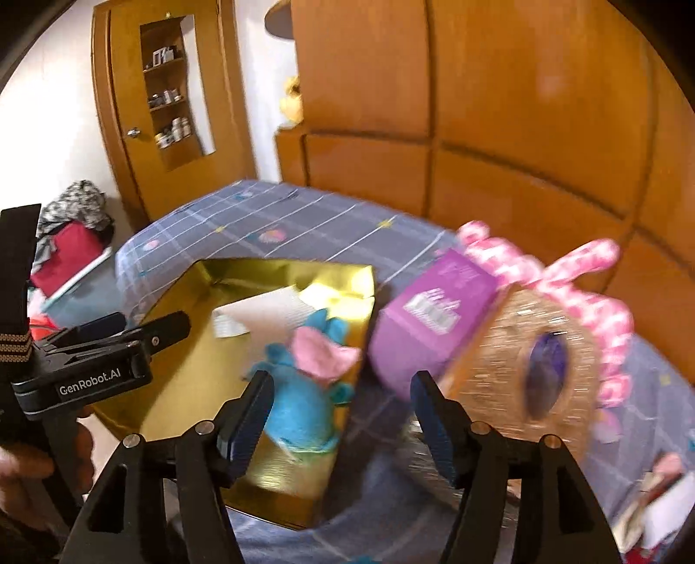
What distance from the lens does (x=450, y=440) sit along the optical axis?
0.07 m

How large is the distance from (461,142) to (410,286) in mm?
358

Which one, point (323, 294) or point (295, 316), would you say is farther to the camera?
point (323, 294)

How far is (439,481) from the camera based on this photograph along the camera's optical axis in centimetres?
14.0

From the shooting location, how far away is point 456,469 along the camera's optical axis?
62 millimetres

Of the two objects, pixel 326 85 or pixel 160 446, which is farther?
pixel 326 85

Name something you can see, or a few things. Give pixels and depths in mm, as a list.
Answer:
- cloth (261, 310): 312 mm
- gold glittery tin (521, 360): 144 mm
- gold box (278, 271): 365 mm

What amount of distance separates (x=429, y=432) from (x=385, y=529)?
14.4cm

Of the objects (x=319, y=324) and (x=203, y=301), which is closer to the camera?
(x=319, y=324)

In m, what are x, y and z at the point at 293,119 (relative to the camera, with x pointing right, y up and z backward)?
(-0.151, 0.573, -0.684)

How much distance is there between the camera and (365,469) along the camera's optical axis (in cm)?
19.3

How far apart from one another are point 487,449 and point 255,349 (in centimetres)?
25.9

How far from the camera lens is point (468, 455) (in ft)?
0.22

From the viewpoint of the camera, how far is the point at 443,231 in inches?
18.51

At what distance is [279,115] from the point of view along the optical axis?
53.18 inches

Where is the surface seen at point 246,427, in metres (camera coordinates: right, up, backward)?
(-0.033, -0.044, -0.081)

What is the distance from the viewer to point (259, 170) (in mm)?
1863

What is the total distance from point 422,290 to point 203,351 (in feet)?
0.89
